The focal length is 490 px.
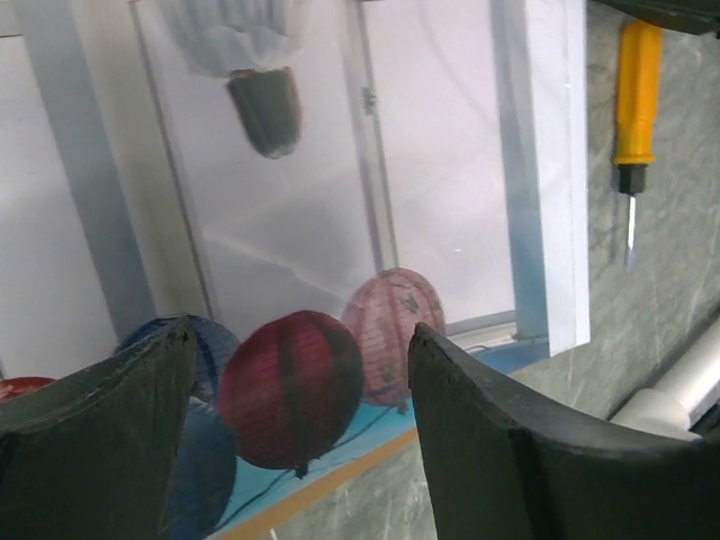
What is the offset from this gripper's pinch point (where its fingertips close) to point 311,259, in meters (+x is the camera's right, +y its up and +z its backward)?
(0.000, 0.022, -0.028)

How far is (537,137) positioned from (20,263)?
0.216 meters

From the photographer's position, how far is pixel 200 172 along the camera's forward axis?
0.148 m

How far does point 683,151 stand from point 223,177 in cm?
30.3

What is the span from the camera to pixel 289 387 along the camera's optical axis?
18.0 cm

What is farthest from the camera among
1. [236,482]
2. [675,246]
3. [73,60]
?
[675,246]

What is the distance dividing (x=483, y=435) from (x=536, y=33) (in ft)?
0.669

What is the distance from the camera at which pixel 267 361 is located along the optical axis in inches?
6.80

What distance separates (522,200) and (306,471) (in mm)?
156

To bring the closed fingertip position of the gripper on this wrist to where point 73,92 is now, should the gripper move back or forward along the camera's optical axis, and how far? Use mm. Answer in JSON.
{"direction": "back", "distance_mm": 23}

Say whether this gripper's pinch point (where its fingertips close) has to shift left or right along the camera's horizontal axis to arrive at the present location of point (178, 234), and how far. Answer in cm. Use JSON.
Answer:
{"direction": "left", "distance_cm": 3.9}

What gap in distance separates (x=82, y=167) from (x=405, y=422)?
0.162m

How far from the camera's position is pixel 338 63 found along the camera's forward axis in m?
0.169

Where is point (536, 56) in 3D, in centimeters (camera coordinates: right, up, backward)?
(8.0, 9.7, -22.7)

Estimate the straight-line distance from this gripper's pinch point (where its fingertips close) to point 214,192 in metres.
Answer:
0.052

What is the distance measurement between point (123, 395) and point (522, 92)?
208mm

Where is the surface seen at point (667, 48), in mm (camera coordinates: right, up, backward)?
(175, 126, -290)

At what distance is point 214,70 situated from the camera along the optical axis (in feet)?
0.476

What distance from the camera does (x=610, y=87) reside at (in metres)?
0.266

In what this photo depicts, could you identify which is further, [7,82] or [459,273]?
[459,273]

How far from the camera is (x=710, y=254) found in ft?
1.207

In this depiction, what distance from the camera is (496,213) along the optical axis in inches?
8.95

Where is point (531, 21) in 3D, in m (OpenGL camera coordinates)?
(0.076, 0.110, -0.222)

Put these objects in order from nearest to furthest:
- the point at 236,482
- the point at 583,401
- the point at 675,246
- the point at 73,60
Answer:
the point at 73,60, the point at 236,482, the point at 583,401, the point at 675,246

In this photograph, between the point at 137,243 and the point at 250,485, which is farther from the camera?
the point at 250,485

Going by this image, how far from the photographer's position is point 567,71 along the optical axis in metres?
0.243
